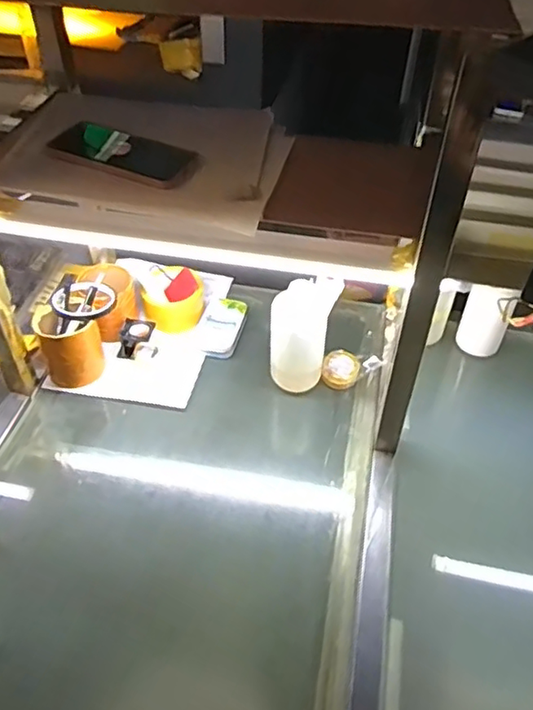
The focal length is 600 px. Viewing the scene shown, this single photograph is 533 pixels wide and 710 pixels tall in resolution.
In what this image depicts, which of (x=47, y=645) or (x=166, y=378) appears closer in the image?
(x=47, y=645)

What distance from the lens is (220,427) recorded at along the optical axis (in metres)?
0.83

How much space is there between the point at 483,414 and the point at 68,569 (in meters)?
0.65

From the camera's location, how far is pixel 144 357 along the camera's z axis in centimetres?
91.0

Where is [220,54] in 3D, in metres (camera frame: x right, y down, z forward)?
(-0.124, -0.811, 1.566)

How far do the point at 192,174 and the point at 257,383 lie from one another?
0.34m

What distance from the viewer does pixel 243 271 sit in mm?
1066

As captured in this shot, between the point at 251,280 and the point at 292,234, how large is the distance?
0.45 m

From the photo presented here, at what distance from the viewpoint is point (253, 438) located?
825 mm

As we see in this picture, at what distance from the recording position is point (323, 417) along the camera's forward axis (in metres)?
0.85

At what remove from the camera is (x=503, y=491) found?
0.95 meters

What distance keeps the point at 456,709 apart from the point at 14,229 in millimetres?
782

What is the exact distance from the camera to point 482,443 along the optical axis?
0.97 meters

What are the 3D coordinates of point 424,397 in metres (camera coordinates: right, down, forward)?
(0.270, 0.072, 1.028)

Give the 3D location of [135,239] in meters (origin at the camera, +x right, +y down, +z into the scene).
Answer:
(-0.155, -0.137, 0.703)

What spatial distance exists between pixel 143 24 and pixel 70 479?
5.664 ft

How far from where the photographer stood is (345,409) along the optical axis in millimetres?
854

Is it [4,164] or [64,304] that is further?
[64,304]

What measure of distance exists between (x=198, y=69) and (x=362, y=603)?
1.56 meters

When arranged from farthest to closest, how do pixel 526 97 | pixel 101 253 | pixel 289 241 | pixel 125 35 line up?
1. pixel 125 35
2. pixel 526 97
3. pixel 101 253
4. pixel 289 241

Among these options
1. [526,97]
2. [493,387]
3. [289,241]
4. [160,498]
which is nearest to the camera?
[289,241]

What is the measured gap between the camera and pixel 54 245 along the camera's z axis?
106.1 cm
